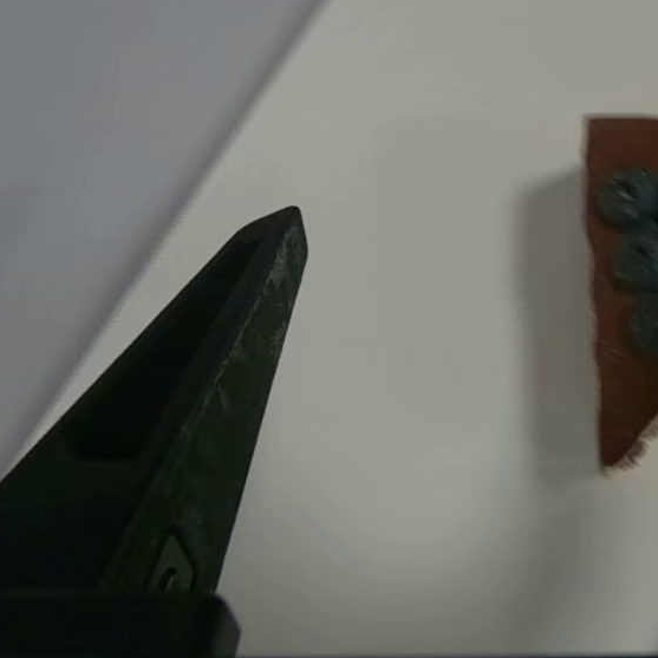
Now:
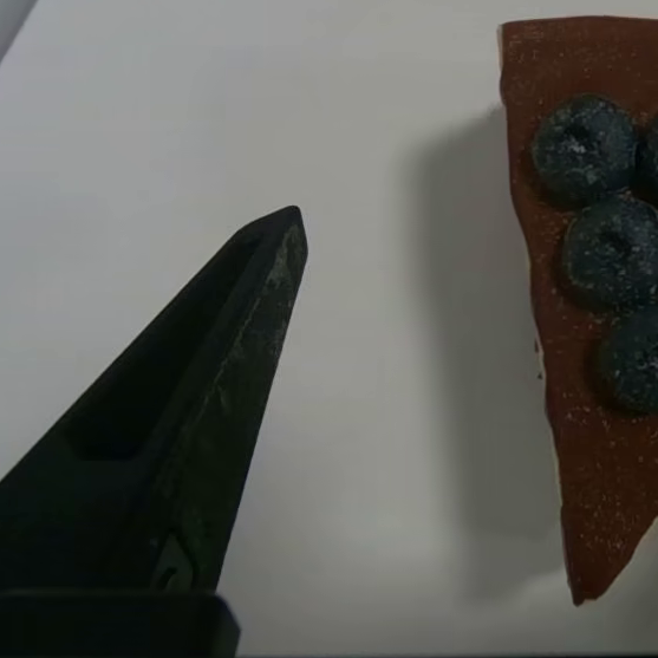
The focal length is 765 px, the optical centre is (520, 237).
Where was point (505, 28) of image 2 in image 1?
[588, 121]
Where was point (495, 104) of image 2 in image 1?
[578, 165]
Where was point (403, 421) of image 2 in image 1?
[498, 368]
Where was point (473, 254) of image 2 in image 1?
[555, 260]
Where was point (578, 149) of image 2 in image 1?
[626, 196]
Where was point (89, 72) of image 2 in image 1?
[304, 116]
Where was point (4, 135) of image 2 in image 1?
[244, 154]
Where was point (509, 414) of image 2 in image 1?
[571, 370]
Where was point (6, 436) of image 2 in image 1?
hidden
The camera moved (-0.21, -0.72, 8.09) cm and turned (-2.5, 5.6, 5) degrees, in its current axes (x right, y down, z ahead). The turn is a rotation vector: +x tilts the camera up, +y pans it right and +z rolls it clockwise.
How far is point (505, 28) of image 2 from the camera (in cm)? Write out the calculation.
In image 1: (588, 121)
Lens distortion: small
Corrected for the turn = (588, 121) rotated by (2.5, -5.6, -5) degrees = (502, 85)
Shift in y = 85 − 28 = 57 px
Pixels from centre = 85 − 237 = -152 px
Depth = (focal length × move down − pixels from centre × move ahead) / shift = (765 × (-0.72) − (-152) × 8.09) / 57 = (-550.8 − (-1229.68)) / 57 = 678.88 / 57 = 11.9 cm
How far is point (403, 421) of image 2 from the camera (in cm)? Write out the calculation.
In image 1: (498, 368)
Lens distortion: small
Corrected for the turn = (498, 368) rotated by (2.5, -5.6, -5) degrees = (433, 339)
Shift in y = 339 − 421 = -82 px
Pixels from centre = 339 − 237 = 102 px
Depth = (focal length × move down − pixels from centre × move ahead) / shift = (765 × (-0.72) − 102 × 8.09) / (-82) = (-550.8 − 825.18) / (-82) = -1375.98 / (-82) = 16.8 cm
